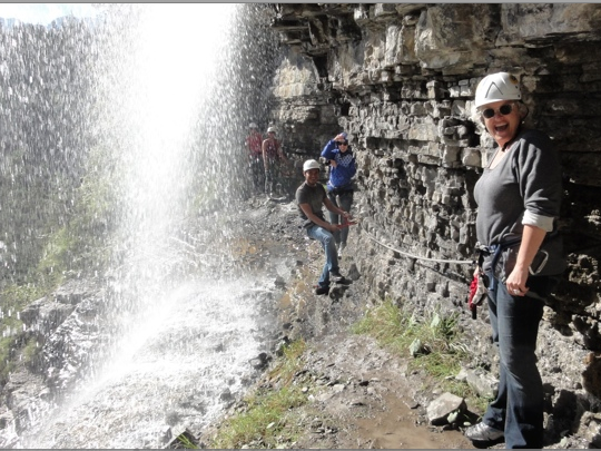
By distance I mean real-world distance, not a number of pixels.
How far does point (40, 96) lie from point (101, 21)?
17.7ft

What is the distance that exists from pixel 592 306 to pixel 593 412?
66cm

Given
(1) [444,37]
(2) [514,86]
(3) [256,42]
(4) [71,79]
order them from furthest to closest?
(4) [71,79], (3) [256,42], (1) [444,37], (2) [514,86]

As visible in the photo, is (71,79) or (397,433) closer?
(397,433)

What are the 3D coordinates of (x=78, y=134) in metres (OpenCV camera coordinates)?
(-9.67, -3.99, 22.18)

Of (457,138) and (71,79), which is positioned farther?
(71,79)

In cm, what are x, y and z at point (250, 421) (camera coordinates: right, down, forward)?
(-45, 178, 453)

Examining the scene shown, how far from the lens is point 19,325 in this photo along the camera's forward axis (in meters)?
12.2

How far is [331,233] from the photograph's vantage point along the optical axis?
7.18 metres

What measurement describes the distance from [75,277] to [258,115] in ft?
22.3

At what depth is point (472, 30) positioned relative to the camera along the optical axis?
342 cm

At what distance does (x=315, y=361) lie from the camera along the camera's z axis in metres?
5.52

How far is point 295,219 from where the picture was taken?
11.6 m

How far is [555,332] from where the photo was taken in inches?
134

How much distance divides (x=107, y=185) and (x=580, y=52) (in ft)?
54.6

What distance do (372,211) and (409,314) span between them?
2.17 meters

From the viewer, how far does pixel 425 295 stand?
514 centimetres

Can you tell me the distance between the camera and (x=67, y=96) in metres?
23.3

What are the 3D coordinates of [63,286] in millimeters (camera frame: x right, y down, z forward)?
(-5955, 1547, 12836)

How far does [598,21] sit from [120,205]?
50.8ft

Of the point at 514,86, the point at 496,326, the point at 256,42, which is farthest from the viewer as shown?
the point at 256,42

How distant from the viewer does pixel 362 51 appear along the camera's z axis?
20.6ft
